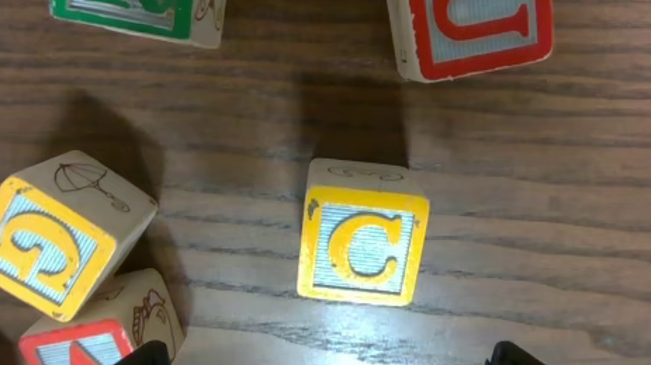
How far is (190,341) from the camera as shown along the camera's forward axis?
153 mm

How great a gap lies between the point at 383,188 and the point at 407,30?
3.6 cm

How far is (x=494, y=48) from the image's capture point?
99mm

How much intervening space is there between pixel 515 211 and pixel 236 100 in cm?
9.1

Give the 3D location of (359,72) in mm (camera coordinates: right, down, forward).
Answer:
(9, -31, 130)

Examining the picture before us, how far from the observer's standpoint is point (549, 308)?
5.91 inches

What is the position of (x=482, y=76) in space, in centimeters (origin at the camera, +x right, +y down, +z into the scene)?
(4.4, -3.0, 13.0)

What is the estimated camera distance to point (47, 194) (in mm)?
108

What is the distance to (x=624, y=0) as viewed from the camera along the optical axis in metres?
0.125

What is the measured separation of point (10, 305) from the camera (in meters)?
0.150

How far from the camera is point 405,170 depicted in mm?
134

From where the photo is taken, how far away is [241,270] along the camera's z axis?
0.479ft

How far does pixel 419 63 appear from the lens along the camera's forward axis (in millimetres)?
101

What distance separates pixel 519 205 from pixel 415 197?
5.1cm

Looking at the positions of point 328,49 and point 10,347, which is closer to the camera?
point 328,49

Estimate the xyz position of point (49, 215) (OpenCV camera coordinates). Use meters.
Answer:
(-0.066, 0.008, 0.109)

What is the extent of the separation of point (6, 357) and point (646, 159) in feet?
0.720

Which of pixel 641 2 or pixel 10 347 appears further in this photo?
pixel 10 347

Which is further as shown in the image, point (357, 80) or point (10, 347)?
point (10, 347)

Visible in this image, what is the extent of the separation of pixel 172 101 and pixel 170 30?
0.036 meters

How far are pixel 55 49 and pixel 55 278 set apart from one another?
63mm
